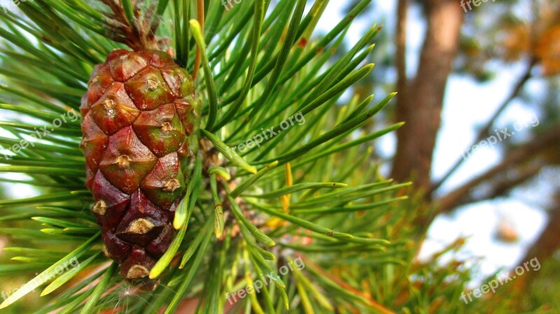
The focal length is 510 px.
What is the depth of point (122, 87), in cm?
10.8
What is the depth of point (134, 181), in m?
0.107
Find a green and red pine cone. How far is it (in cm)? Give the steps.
Location: (138, 152)
Edge pixels: (132, 278), (143, 52)
Apparent span = √((143 − 132)² + (278 − 52)²) = 226 px
True span ≈ 4.8 cm
Distance from the camera = focal length × true span ÷ apparent span = 510 × 4.8 ÷ 226 = 10.8 cm
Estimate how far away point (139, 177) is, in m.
0.107
